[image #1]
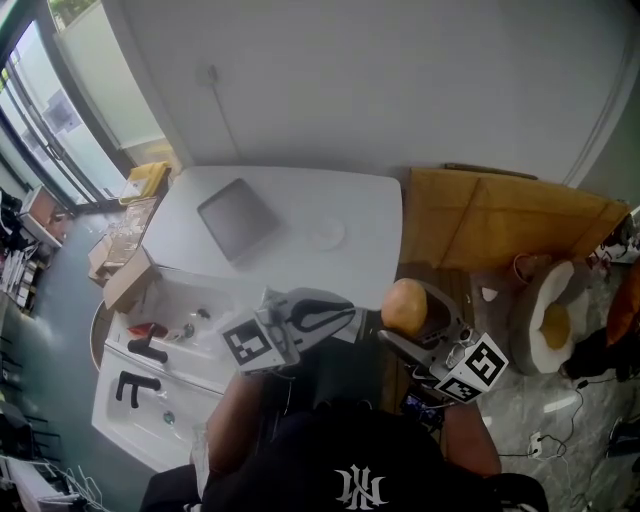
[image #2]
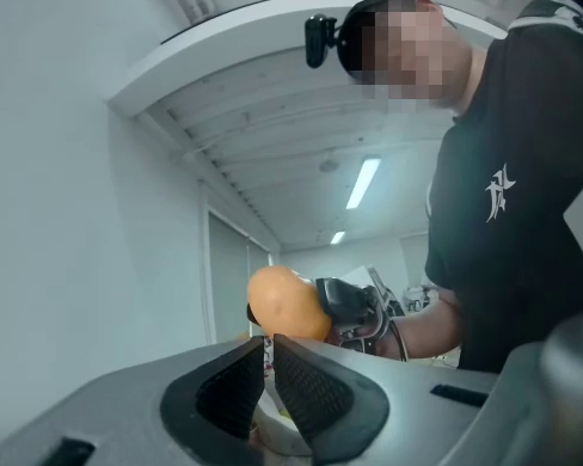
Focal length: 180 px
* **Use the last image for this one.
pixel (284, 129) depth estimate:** 177 cm
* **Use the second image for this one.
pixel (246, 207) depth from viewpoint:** 296 cm
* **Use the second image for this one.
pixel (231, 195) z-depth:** 242 cm
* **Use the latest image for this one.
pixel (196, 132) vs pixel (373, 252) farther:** Pixel (373, 252)
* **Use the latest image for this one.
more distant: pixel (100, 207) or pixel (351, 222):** Pixel (351, 222)
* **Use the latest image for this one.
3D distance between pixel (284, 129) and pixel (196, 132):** 90 cm
